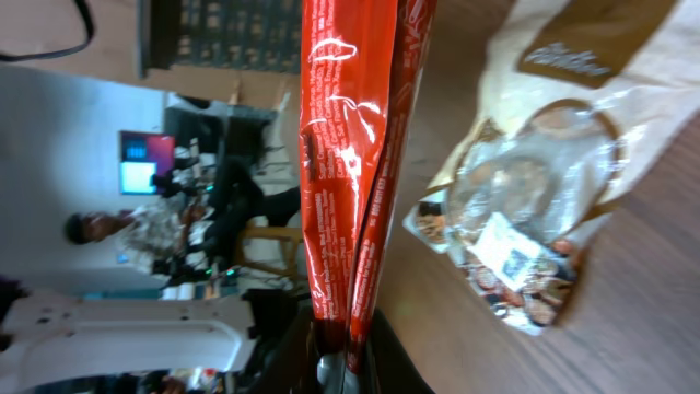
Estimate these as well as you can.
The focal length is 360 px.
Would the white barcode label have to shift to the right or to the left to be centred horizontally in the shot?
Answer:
Left
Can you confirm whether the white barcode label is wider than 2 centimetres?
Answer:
Yes
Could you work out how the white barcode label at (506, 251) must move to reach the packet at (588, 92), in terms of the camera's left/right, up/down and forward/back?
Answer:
3.0 centimetres right; 10.3 centimetres up; 4.5 centimetres back
